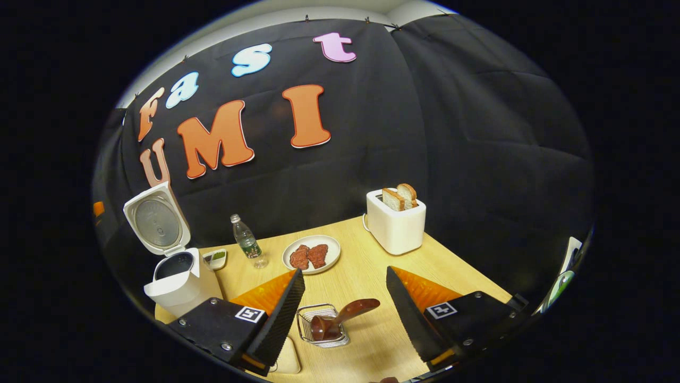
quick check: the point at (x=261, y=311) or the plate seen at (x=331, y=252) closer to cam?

the point at (x=261, y=311)

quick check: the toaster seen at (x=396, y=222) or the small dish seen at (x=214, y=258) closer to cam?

the toaster

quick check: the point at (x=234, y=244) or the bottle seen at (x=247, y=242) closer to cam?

the bottle seen at (x=247, y=242)

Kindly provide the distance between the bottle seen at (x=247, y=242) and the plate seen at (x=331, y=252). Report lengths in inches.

around 11.1in

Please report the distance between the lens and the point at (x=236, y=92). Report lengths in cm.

around 48.0cm

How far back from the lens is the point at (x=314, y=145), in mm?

around 653mm

